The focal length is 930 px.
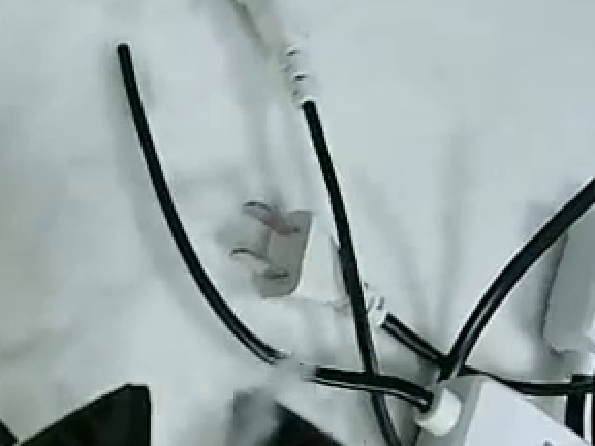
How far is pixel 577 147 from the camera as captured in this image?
0.33 m

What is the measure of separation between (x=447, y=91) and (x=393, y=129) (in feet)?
0.09

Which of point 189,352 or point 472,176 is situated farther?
point 472,176

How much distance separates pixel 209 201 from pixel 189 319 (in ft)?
0.11

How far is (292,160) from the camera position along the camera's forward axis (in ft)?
0.85

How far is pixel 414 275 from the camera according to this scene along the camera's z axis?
269 mm

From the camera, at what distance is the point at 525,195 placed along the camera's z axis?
30.4 cm

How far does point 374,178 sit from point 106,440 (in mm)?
166

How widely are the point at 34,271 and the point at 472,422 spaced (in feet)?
0.37

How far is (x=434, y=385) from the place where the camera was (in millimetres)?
261

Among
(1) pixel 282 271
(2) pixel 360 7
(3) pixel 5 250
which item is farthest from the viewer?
(2) pixel 360 7

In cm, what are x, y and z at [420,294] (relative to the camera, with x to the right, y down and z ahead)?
(3.5, 2.0, 26.8)

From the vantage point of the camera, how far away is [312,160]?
0.862ft

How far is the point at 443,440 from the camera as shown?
0.763 ft

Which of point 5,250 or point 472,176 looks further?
point 472,176

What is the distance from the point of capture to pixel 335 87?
10.85 inches

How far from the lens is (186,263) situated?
22.5cm

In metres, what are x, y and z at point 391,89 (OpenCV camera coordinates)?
(0.028, -0.040, 0.287)

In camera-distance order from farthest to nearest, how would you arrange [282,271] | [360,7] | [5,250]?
[360,7] > [282,271] > [5,250]

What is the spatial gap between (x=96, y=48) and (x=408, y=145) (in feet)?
0.32

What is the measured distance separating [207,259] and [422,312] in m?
0.07

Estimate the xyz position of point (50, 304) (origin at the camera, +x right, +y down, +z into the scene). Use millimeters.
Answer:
(-56, 18, 208)

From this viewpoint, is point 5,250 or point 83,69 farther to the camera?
point 83,69
